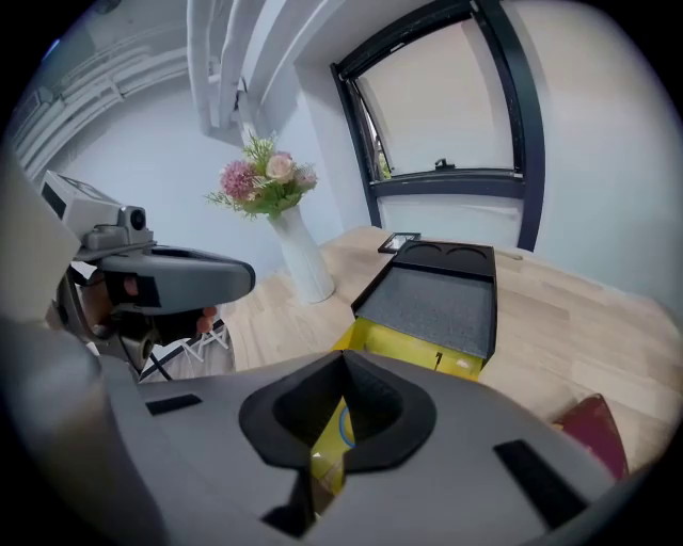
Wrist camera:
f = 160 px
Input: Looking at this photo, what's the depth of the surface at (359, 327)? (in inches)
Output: 10.6 inches
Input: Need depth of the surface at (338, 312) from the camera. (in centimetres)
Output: 35.8 centimetres
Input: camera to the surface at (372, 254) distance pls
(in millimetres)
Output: 546 millimetres
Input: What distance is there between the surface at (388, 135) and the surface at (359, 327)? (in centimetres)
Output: 117.1 centimetres
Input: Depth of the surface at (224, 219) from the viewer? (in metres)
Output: 1.398 metres
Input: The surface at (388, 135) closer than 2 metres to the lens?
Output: yes
